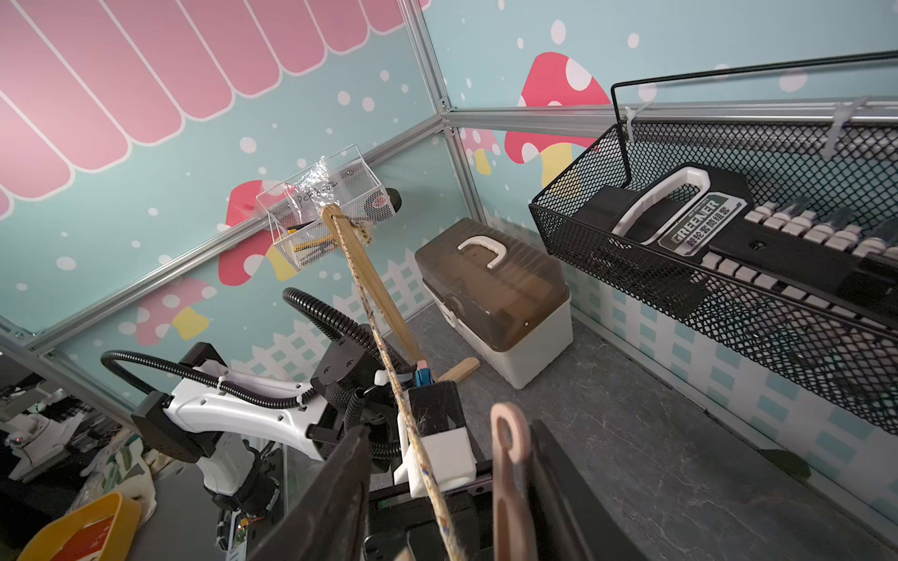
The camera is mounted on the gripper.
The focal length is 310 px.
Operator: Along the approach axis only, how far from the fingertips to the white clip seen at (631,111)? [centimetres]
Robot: 33.9 cm
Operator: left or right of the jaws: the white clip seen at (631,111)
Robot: Right
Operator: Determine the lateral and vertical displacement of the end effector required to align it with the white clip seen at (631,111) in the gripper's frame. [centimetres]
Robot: 21.0 cm right; 8.0 cm up
